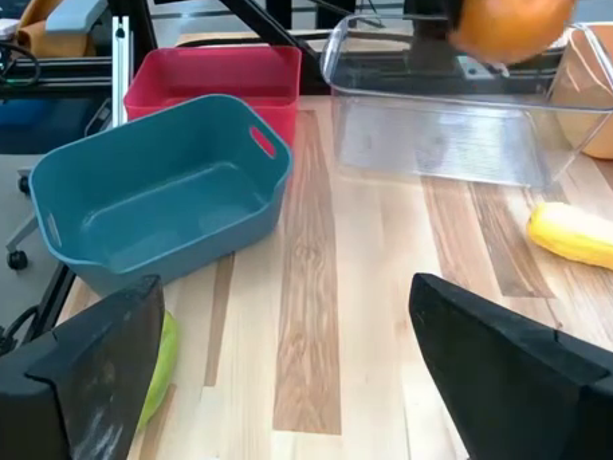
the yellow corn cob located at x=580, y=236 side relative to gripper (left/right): right
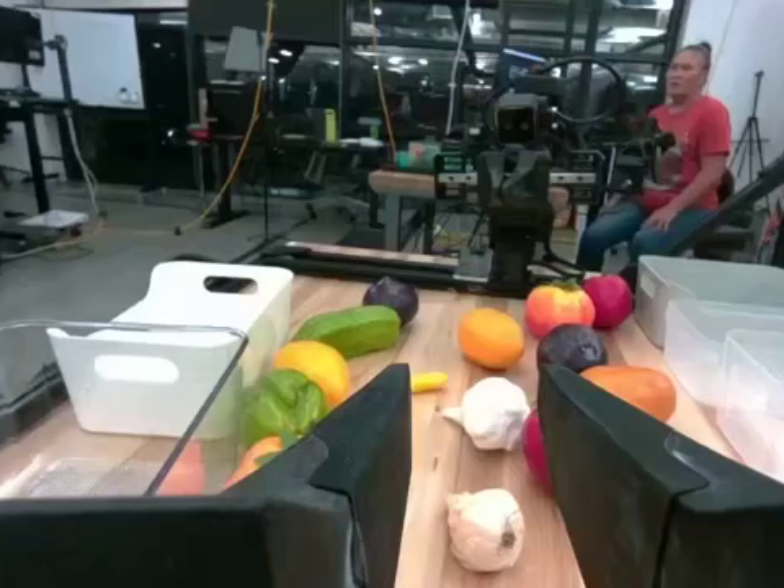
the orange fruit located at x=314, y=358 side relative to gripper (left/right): left
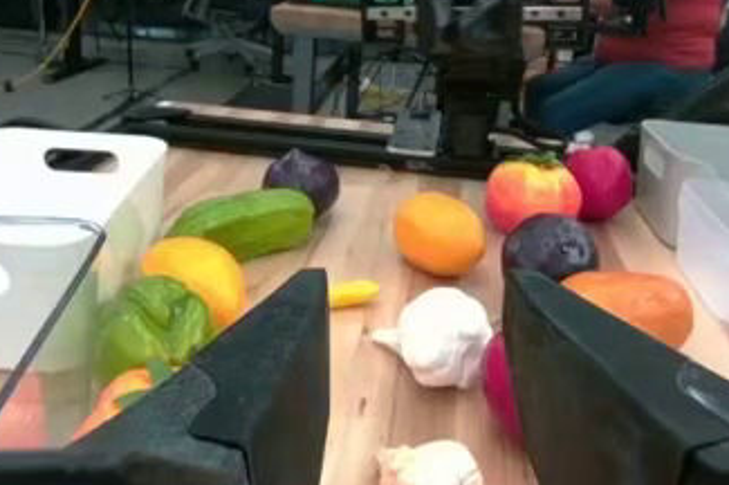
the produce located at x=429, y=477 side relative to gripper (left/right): right
